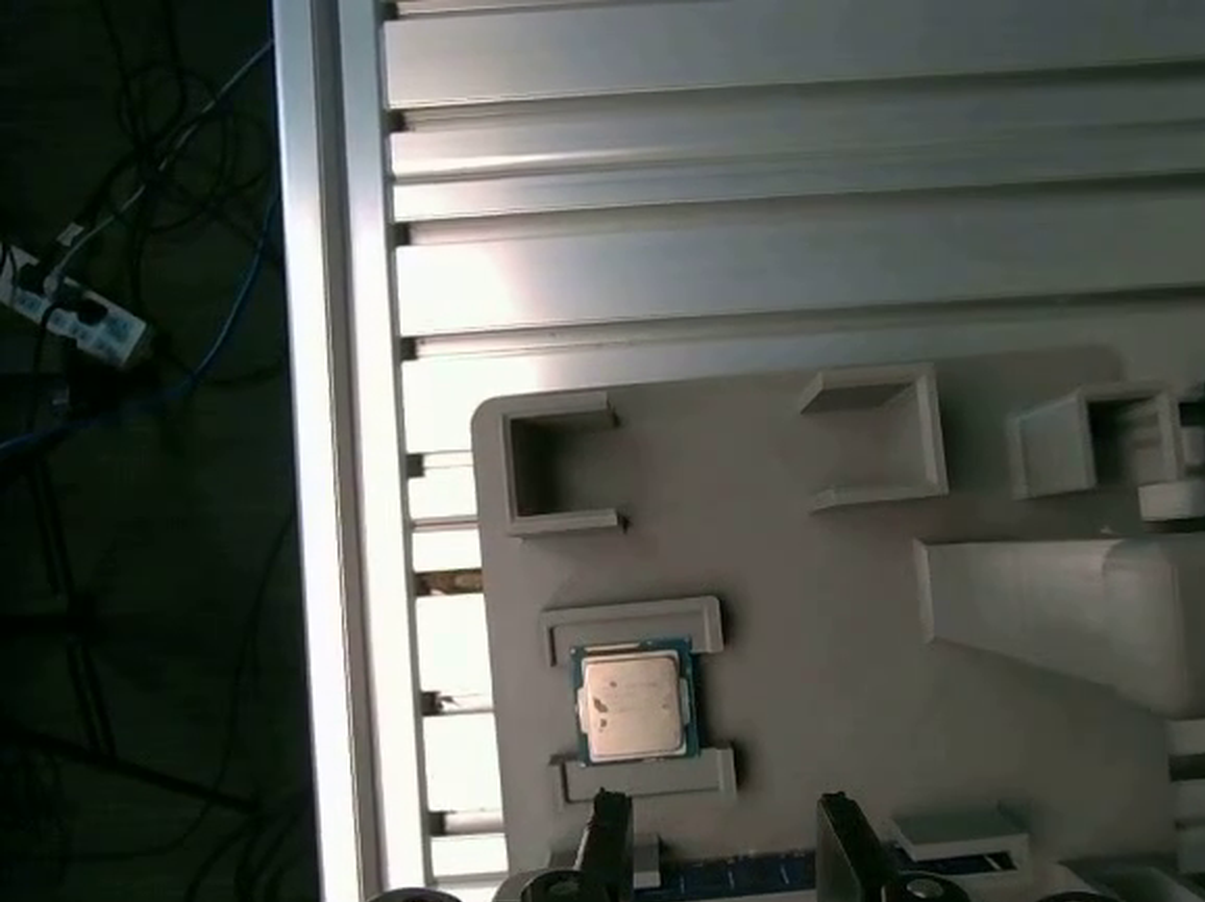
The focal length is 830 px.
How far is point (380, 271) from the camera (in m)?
0.28
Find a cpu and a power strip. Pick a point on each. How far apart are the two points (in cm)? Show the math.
Cpu: at (632, 698), depth ≈ 25.5 cm
Power strip: at (63, 319), depth ≈ 108.3 cm
Difference in the image plane ≈ 85.1 cm
Depth difference = 108.3 − 25.5 = 82.8 cm
Total distance = √(difference in the image plane² + depth difference²) = √(85.1² + 82.8²) = 118.7 cm
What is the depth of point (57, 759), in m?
1.11
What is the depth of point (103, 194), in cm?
113.5
